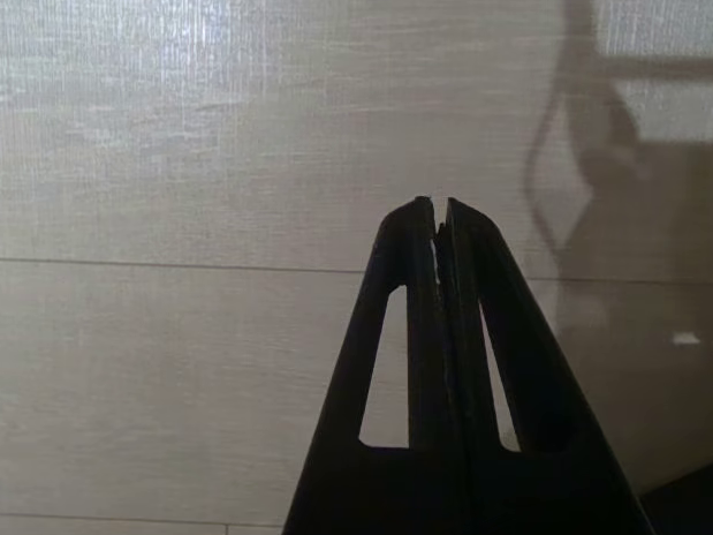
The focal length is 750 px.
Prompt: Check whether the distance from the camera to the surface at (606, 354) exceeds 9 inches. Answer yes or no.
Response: yes

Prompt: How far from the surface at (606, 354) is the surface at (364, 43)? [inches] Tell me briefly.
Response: It comes to 10.4 inches.

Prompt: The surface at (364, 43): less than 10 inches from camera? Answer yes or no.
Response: no

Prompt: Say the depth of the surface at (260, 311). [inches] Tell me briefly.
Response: Maybe 20.2 inches.

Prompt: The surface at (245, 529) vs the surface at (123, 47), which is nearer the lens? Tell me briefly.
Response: That's the surface at (123, 47).

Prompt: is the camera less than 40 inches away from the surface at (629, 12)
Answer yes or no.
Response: yes

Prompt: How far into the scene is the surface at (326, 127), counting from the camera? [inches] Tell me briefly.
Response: About 18.9 inches.

